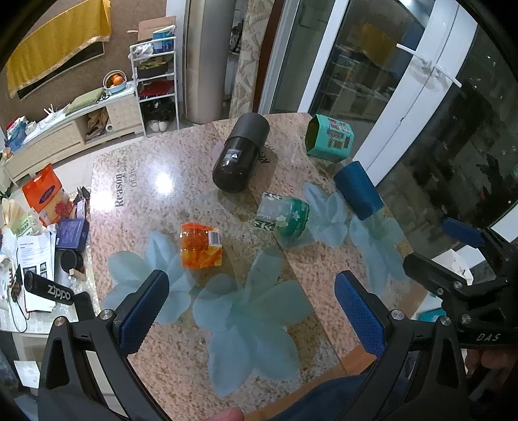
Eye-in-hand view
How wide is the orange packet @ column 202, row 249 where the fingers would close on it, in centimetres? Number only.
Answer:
5
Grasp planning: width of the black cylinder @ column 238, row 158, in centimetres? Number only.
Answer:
7
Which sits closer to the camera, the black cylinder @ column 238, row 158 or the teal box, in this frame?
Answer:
black cylinder
